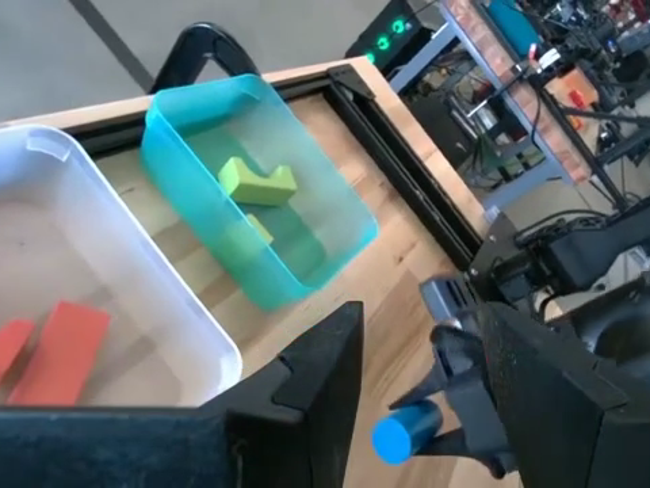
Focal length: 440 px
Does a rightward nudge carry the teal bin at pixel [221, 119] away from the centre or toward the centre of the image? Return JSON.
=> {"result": "toward the centre"}
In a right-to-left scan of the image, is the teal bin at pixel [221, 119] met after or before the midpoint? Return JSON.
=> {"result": "after"}
